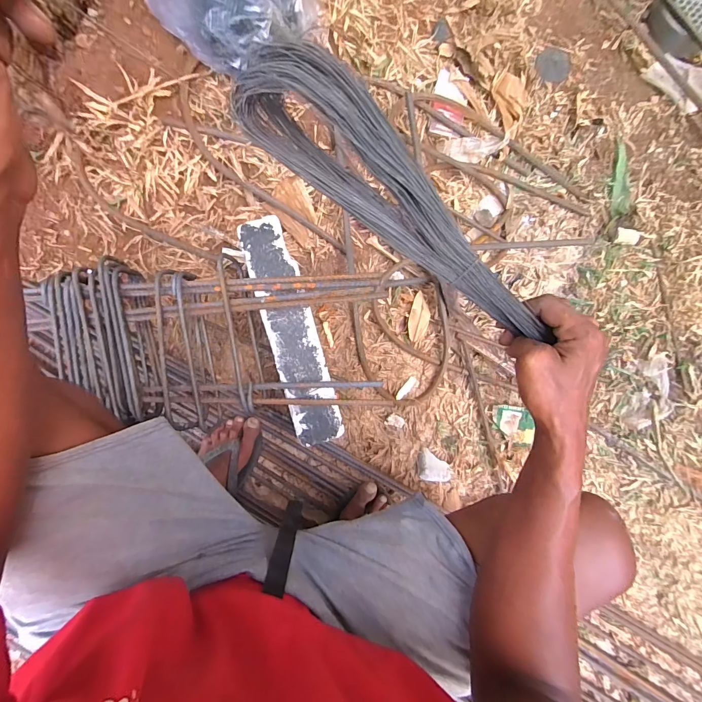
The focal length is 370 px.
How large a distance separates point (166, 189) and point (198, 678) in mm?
751

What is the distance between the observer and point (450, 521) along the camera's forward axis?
1.514ft

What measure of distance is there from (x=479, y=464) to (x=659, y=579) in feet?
1.39

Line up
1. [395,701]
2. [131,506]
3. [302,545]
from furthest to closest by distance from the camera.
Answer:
1. [302,545]
2. [131,506]
3. [395,701]

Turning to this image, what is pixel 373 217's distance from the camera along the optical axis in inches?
11.30

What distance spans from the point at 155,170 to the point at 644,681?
1400mm

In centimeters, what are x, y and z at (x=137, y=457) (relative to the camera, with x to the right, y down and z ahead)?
(-22.8, 11.4, 39.1)

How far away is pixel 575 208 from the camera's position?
34.03 inches

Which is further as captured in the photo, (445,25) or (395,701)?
(445,25)

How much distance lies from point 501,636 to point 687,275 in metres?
0.89

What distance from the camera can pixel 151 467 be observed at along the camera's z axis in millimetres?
406

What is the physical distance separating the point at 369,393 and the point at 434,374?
5.77 inches

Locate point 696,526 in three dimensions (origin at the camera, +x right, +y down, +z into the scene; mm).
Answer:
(718, 366, 760)

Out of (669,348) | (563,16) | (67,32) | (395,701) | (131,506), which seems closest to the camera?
(395,701)

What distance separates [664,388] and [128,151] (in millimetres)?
1170

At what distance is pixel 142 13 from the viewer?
0.65m

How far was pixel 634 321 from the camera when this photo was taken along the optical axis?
807 millimetres

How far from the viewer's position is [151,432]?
41.1 cm

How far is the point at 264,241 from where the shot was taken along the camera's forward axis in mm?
558

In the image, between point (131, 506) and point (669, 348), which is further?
point (669, 348)

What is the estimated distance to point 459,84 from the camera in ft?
2.69

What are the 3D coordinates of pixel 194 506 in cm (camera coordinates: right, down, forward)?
(-19.4, 19.2, 45.1)

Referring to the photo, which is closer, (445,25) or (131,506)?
(131,506)
